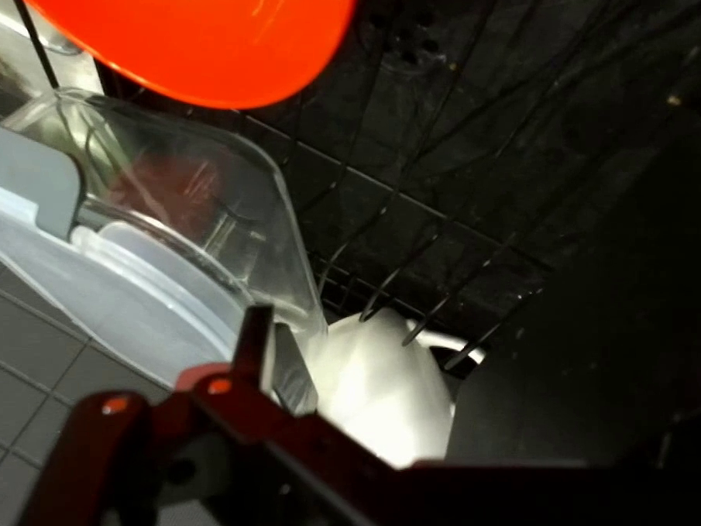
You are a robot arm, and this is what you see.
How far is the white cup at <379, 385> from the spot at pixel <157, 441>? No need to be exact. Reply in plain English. It comes to 0.24 m.
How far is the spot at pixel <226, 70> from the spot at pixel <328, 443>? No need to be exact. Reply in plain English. It comes to 0.13 m.
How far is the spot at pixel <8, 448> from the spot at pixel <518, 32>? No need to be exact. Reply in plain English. It comes to 0.45 m.
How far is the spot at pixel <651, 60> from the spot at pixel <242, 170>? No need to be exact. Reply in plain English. It comes to 0.14 m.
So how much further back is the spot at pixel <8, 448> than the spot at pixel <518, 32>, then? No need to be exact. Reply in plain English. The spot at pixel <8, 448> is farther by 0.22 m.
